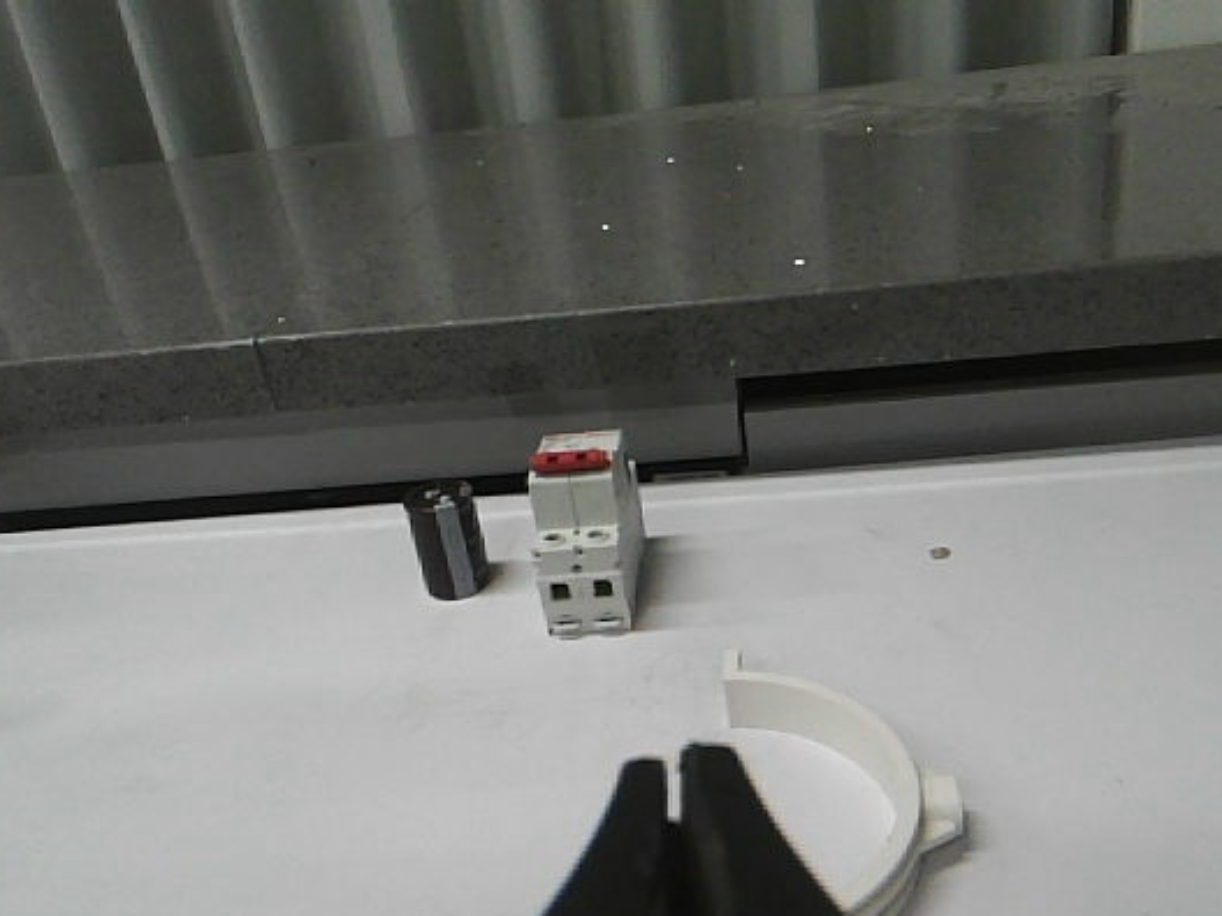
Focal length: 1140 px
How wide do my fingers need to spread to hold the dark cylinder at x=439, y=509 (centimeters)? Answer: The dark cylinder at x=439, y=509: about 3cm.
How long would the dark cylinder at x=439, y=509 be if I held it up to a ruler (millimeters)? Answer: Approximately 52mm.
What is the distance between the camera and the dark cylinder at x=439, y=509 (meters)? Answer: 0.49m from the camera.
